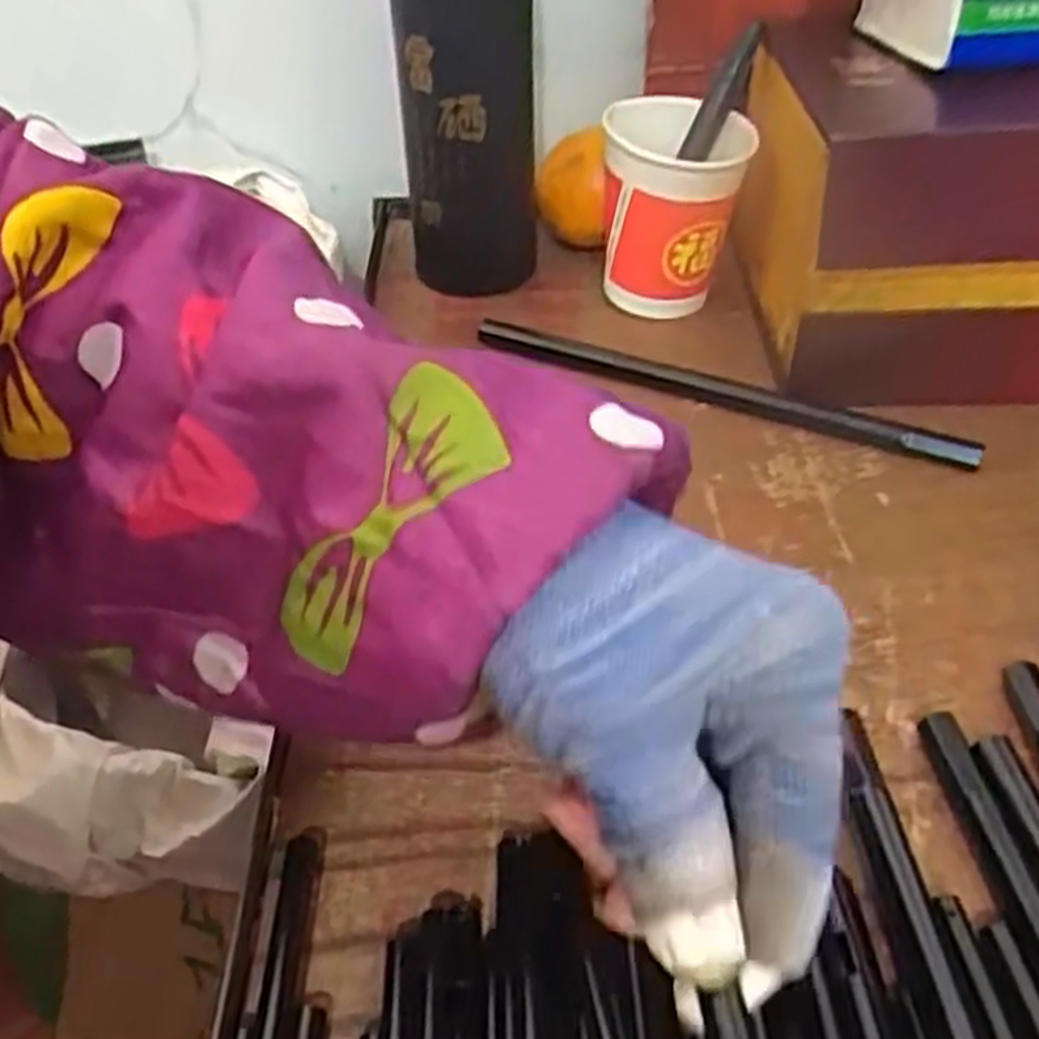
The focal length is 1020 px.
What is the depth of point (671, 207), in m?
0.468
